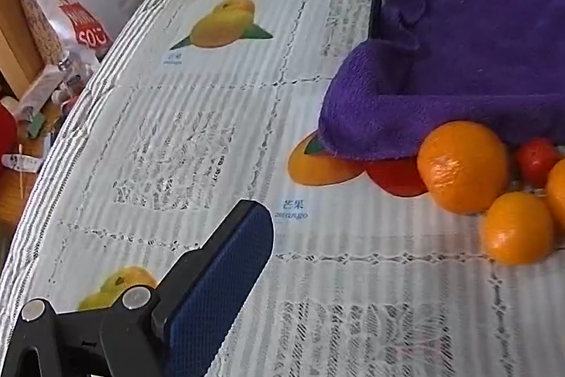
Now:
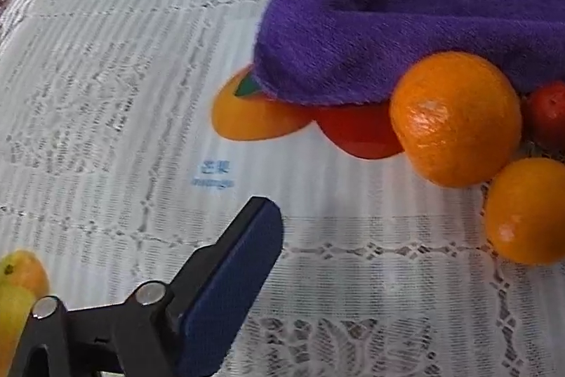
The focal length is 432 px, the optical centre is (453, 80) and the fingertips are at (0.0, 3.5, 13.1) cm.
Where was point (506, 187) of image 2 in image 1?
[495, 213]
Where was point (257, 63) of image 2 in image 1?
[321, 130]
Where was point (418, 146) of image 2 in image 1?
[435, 186]
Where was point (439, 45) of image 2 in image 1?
[449, 117]
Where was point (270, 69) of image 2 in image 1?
[332, 134]
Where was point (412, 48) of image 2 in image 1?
[431, 119]
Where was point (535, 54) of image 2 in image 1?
[522, 118]
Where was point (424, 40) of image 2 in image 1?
[439, 113]
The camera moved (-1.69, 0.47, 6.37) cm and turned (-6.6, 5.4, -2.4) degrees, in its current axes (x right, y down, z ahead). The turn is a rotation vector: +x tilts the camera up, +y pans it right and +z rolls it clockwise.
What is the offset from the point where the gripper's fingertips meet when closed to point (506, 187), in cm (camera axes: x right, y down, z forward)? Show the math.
Match in image 1: (495, 213)
Lens distortion: small
Without the rotation = (495, 213) rotated by (6.6, -5.4, 2.4) degrees = (449, 160)
Shift in x = 449 - 506 = -57 px
Pixels from centre = 449 - 453 = -4 px
Depth = (focal length · move right - pixels from centre · move ahead) / shift = (432 · (-1.69) - (-4) · 6.37) / (-57) = (-730.08 - (-25.48)) / (-57) = -704.6 / (-57) = 12.4 cm
Right of the camera = (x - centre x) · depth / focal length = (506 - 453) · 12.4 / 432 = 1.5 cm
Down from the camera = (y - centre y) · depth / focal length = (187 - 80) · 12.4 / 432 = 3.1 cm
From the fingertips = (right, down, depth) - fingertips = (1.5, 3.1, 12.4) - (0.0, 3.5, 13.1) = (1.5, -0.4, -0.7) cm
Would closing now pinch that exact spot? yes
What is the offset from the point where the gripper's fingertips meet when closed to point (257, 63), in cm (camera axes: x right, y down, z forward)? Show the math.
Match in image 1: (321, 130)
Lens distortion: too large to triangulate
Depth by eye ≈ 15.0 cm
Right of the camera ≈ -7.4 cm
Down from the camera ≈ -0.6 cm
From the fingertips = (right, down, depth) - fingertips = (-7.4, -0.6, 15.0) - (0.0, 3.5, 13.1) = (-7.4, -4.1, 1.9) cm
Would closing now pinch that exact spot? no
